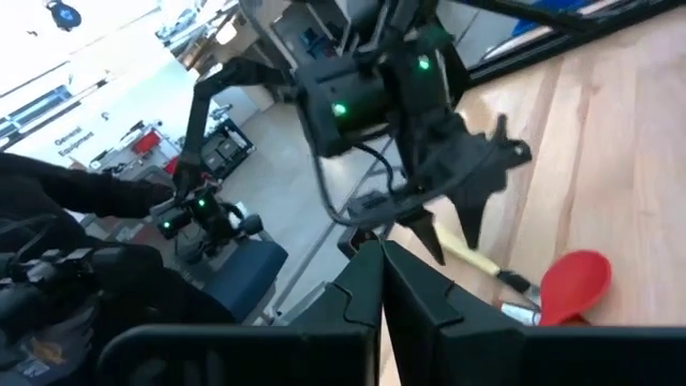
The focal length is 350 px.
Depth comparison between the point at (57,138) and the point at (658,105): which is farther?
point at (57,138)
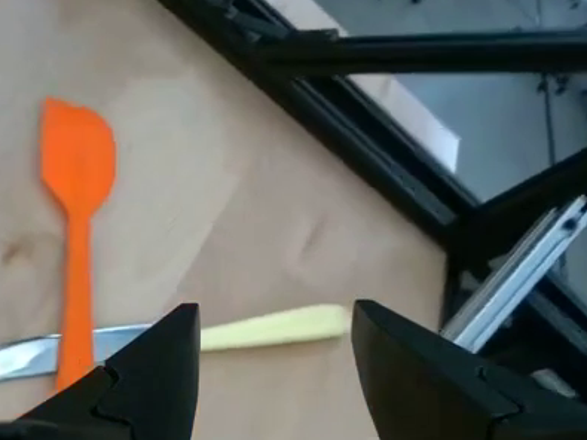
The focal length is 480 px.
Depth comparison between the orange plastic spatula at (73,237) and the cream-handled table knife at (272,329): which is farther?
cream-handled table knife
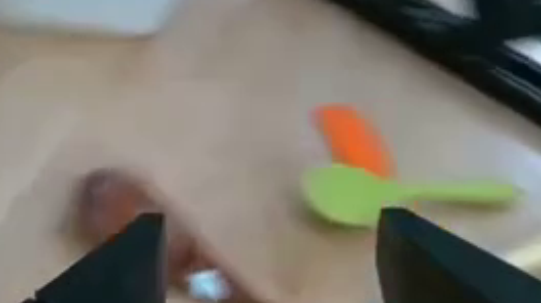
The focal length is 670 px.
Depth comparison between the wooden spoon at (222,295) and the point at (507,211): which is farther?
point at (507,211)
